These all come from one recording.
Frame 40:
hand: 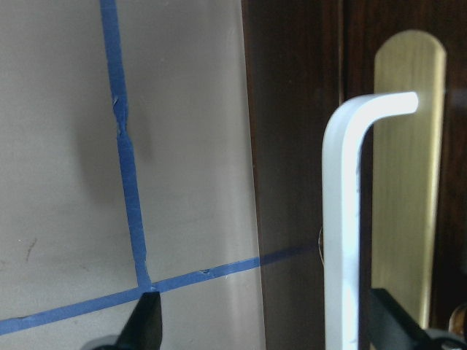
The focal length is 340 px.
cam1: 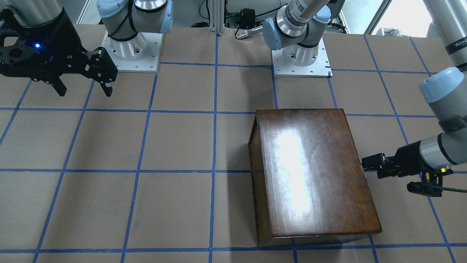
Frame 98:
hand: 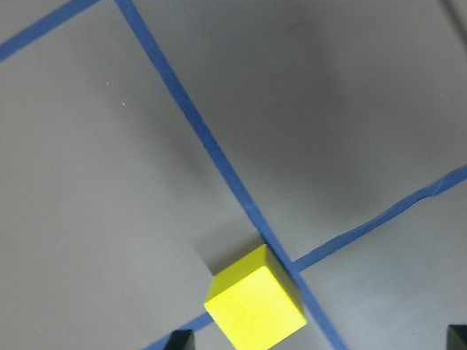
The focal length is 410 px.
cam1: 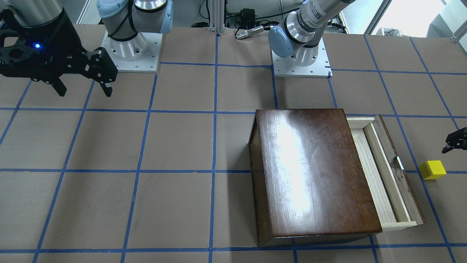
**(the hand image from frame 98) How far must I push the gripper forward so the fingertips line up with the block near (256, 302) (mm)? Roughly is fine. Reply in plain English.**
For the fingertips to be even with the block near (256, 302), the arm must advance 119 mm.

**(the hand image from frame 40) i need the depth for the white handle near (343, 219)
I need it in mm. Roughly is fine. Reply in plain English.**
Seen from the camera, the white handle near (343, 219) lies at a depth of 124 mm.

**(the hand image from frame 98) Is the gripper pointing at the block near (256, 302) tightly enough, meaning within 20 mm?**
Nope

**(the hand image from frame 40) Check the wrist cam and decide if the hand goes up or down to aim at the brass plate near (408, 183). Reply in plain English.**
Aiming the end effector at the brass plate near (408, 183) requires, in the camera image, a move up.

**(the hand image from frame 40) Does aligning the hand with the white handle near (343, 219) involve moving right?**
Yep

